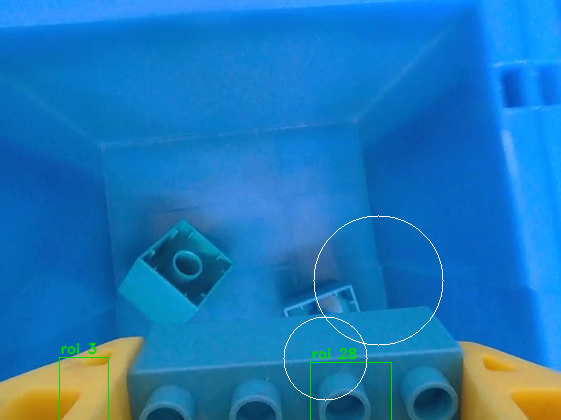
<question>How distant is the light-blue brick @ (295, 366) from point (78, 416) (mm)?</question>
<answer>35 millimetres</answer>
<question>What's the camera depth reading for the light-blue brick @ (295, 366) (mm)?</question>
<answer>77 millimetres</answer>
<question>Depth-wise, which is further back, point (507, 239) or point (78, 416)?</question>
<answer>point (507, 239)</answer>
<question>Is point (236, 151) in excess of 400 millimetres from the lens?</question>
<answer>no</answer>
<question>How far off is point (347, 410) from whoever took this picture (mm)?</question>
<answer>79 millimetres</answer>
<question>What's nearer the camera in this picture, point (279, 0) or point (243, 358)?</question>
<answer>point (243, 358)</answer>
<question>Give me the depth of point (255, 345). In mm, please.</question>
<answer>82 millimetres</answer>
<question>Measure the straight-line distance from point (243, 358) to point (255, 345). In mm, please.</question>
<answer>4 millimetres</answer>
